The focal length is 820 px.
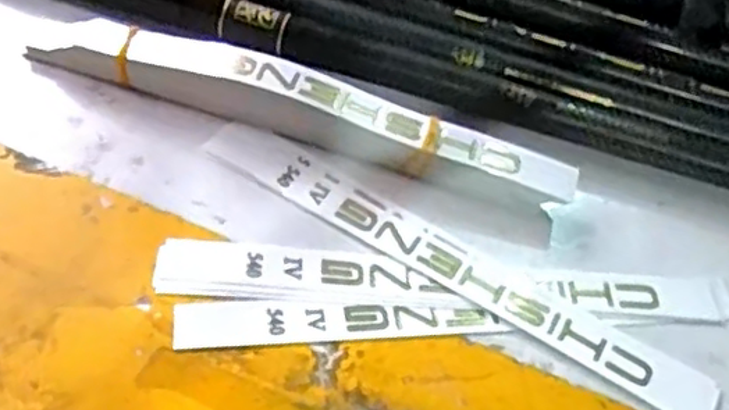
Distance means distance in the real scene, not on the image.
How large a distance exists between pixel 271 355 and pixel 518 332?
0.098 metres

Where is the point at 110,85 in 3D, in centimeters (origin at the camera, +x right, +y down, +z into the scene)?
(-11.7, -5.5, 37.3)

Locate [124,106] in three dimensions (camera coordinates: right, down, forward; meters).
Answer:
(-0.110, -0.045, 0.371)

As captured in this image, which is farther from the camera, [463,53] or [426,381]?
[463,53]

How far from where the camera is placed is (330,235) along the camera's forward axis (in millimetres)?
344

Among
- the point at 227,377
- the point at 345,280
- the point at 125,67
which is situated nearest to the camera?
the point at 227,377

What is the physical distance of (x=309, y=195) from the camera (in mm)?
355

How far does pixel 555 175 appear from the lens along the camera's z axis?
0.366 metres

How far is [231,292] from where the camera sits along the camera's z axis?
0.320m

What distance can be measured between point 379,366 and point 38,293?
0.434 ft

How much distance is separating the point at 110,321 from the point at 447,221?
145mm

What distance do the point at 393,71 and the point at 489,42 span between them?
5.1 cm

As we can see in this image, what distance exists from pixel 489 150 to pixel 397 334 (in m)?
0.094

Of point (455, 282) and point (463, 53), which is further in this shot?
point (463, 53)

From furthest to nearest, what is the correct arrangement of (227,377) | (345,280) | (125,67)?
(125,67)
(345,280)
(227,377)

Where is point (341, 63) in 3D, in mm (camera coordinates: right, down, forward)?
(-11, -67, 390)

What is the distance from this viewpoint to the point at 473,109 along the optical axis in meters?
0.386

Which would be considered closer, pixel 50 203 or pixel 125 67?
pixel 50 203

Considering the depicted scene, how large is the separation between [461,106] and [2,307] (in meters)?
0.217

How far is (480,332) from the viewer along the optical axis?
327mm

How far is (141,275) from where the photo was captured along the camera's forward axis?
0.316 metres

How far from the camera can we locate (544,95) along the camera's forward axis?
0.387m

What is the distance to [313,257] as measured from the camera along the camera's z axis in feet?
1.102
